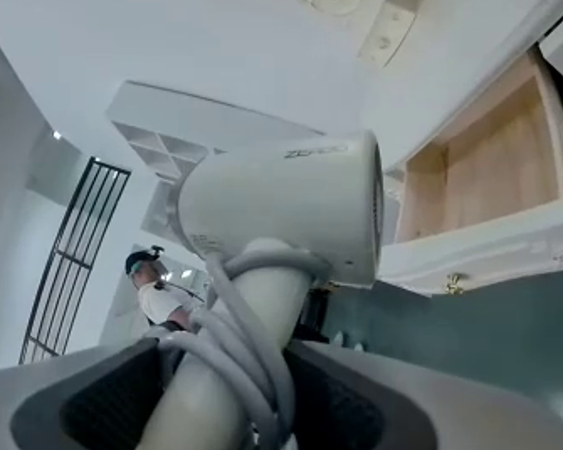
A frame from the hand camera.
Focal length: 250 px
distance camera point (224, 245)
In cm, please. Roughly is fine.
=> approx. 11 centimetres
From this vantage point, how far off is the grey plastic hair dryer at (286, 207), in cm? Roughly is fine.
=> approx. 10 centimetres
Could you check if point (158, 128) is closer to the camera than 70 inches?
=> yes
